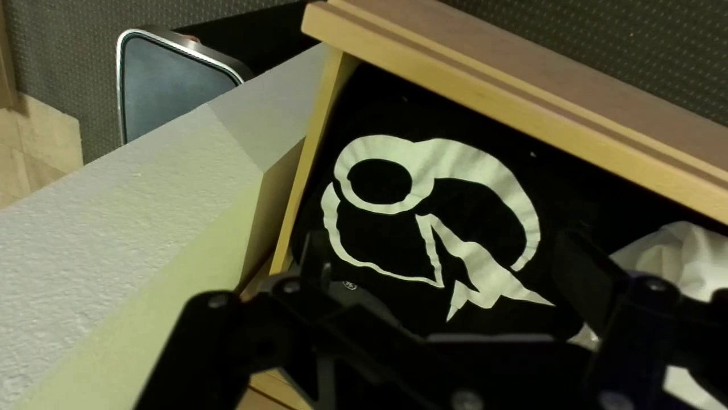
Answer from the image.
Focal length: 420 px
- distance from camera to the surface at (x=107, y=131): 1706 mm
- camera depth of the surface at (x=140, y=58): 731 mm
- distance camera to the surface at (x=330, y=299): 109 mm
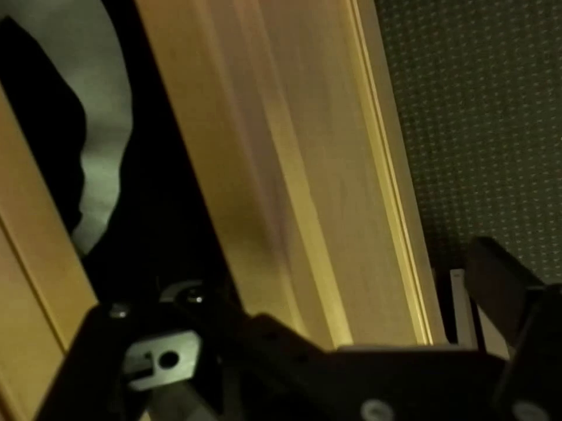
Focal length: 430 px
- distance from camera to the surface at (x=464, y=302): 986 mm
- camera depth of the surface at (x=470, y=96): 1014 mm
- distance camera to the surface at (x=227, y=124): 127 mm
